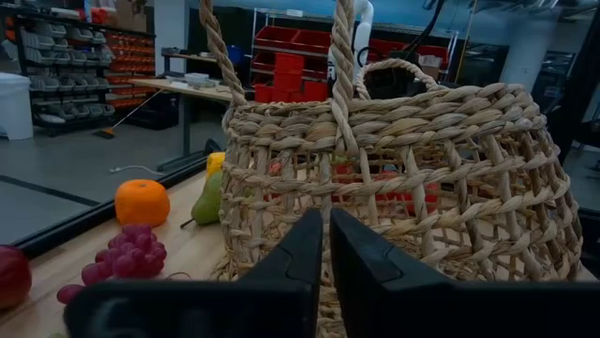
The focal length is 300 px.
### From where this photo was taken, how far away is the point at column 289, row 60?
2162 millimeters

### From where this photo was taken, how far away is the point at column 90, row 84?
3432 millimeters

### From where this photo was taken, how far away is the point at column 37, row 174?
2281 millimeters

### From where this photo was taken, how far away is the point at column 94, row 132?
3407 millimeters

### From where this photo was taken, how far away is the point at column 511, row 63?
3557 millimeters

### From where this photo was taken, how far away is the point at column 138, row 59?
3766 millimeters

